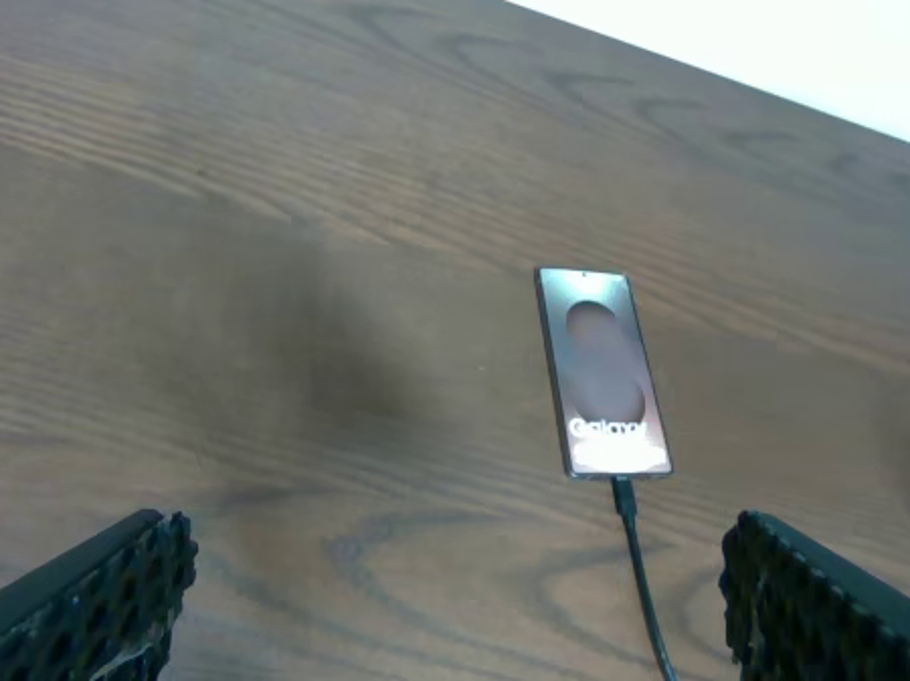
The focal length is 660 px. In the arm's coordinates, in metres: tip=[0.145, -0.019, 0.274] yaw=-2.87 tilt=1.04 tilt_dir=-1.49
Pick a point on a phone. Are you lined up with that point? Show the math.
Phone: at (603, 391)
Spot straight below the gripper: (282, 672)
Error right in the picture ≈ 0.196 m
Error up in the picture ≈ 0.181 m
Picture right, in the arm's axes = (cos(yaw), sin(yaw)) = (cos(-2.87), sin(-2.87)) = (-0.963, -0.268)
Picture up, in the arm's axes = (-sin(yaw), cos(yaw)) = (0.268, -0.963)
Move = error right × picture right + error up × picture up = 0.196 × (-0.963, -0.268) + 0.181 × (0.268, -0.963) = (-0.140, -0.227) m
Goal = tip + move = (0.145, -0.019) + (-0.140, -0.227) = (0.005, -0.246) m
Distance to move = √((-0.140)² + (-0.227)²) = 0.267 m
Lined up (within 0.02 m)? 0.267 ≥ 0.02, so no
